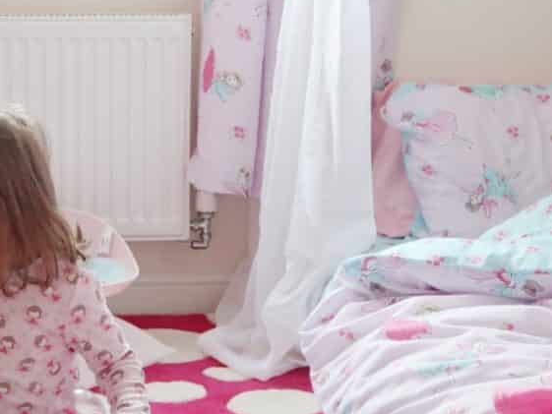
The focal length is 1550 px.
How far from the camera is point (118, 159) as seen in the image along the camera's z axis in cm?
321

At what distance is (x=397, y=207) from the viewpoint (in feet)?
9.87

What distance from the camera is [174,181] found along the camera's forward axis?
3.24 metres

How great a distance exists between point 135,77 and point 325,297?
0.79 m

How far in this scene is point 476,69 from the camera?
3.32 meters

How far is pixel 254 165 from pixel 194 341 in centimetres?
38

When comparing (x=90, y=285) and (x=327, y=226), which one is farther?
(x=327, y=226)

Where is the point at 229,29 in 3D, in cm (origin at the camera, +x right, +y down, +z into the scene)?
(-9, -36, 314)

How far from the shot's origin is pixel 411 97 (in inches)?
122

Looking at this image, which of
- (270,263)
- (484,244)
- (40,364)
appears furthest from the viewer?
(270,263)

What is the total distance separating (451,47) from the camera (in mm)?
3304

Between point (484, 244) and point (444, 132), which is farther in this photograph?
point (444, 132)

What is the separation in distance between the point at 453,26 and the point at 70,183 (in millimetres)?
870

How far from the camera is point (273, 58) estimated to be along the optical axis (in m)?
3.19

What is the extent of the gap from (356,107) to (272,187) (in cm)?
29

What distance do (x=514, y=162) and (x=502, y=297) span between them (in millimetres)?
654

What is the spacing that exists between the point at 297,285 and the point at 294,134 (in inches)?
11.3

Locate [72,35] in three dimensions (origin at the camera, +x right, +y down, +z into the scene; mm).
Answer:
(-413, -348, 3128)

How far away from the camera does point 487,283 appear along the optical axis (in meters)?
2.44

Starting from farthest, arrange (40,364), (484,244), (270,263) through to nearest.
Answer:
(270,263) → (484,244) → (40,364)

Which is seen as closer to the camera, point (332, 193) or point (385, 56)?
point (332, 193)

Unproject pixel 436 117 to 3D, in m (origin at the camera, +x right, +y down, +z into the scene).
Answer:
(0.31, -0.18, 3.07)

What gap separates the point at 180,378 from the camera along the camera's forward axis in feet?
9.64
